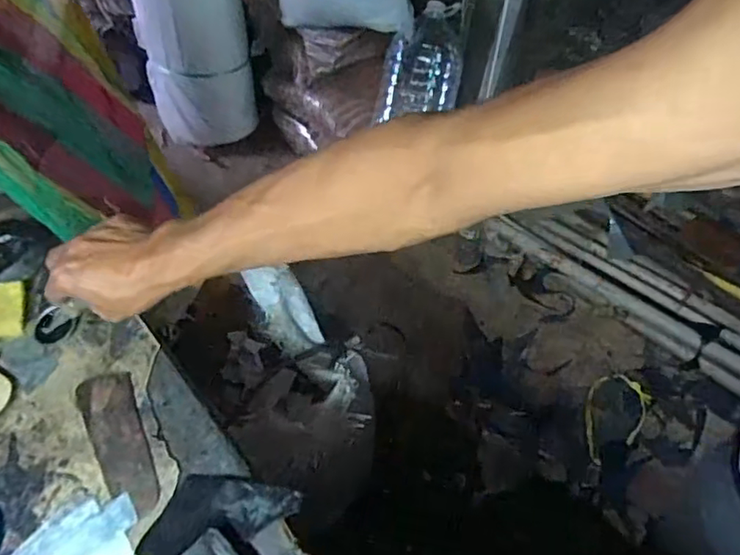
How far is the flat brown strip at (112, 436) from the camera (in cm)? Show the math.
Edges: (103, 374), (143, 518)
Physical size ≈ 13.0 cm
Size in the image = √((143 - 103)² + (518 - 374)²) = 149 px
Focal length ≈ 580 px
Distance = focal length × physical size / size in the image = 580 × 13.0 / 149 = 50.6 cm
